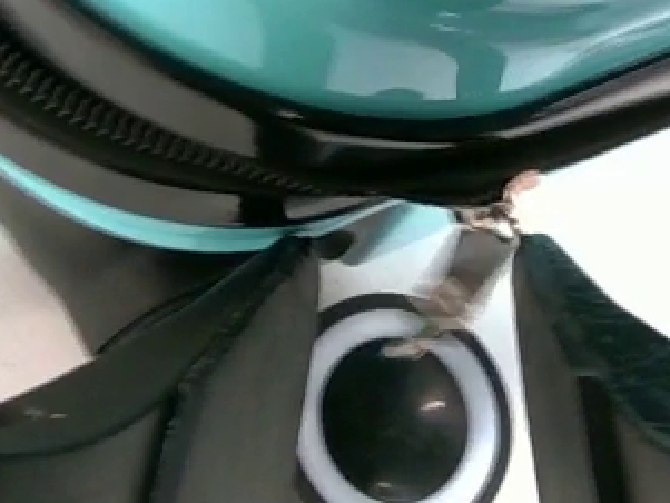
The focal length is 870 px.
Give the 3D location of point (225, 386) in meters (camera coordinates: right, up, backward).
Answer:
(-0.011, -0.013, -0.092)

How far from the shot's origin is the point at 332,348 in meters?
0.22

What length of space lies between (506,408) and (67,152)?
0.430 ft

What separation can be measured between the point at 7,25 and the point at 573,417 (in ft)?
0.35

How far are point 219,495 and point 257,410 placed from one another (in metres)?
0.02

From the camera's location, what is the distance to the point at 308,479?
0.21 meters

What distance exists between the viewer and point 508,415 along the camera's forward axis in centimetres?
22.8

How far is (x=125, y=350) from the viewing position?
99mm

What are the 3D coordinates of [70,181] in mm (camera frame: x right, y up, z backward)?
(-46, 13, -160)

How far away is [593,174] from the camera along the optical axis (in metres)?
0.28

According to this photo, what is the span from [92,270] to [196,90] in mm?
88

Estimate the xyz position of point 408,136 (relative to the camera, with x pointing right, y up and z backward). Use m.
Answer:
(0.013, 0.020, -0.149)

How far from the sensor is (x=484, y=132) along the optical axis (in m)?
0.15

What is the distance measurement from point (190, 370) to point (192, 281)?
12.2 cm

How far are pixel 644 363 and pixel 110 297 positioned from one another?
0.15m

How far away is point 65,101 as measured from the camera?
145mm

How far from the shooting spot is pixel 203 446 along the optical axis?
0.273 feet

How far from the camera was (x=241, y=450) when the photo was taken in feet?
0.32
